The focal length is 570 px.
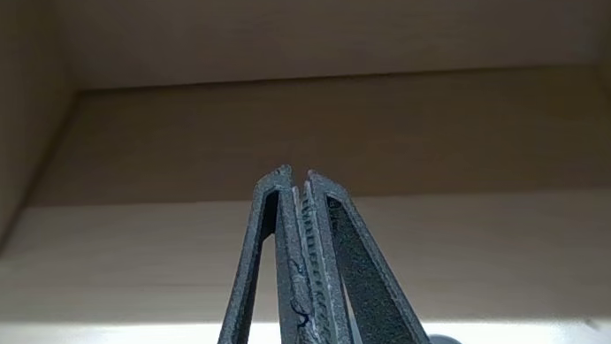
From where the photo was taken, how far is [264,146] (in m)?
1.168

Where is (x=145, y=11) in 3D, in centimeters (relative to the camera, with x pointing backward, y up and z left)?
(-122.5, 34.5, 34.4)

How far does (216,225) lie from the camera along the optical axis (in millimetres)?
1017

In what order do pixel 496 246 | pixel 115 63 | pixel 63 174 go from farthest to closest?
1. pixel 115 63
2. pixel 63 174
3. pixel 496 246

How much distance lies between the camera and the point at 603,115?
1172mm

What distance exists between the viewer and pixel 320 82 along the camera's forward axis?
1.314 metres

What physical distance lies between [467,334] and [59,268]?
67.6cm

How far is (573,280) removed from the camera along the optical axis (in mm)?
886

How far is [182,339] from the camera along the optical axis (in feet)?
2.763

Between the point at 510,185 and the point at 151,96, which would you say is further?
the point at 151,96

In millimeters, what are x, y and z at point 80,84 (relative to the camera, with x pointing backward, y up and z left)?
(-1339, 209, 535)

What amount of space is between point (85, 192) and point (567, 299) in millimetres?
861

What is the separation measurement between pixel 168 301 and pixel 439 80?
2.505 feet

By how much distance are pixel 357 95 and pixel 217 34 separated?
1.085 ft

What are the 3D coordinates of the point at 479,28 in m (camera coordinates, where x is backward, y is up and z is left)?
(-1.248, 0.297, -0.360)

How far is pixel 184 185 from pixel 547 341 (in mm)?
672

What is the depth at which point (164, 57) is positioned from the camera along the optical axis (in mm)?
1297

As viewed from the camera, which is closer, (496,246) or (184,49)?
(496,246)

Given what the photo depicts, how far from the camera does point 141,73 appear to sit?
1321 mm

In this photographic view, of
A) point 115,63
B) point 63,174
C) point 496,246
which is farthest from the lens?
point 115,63

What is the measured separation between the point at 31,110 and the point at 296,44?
573mm

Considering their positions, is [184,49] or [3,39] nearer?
[3,39]

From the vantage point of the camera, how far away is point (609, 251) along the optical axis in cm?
92.6
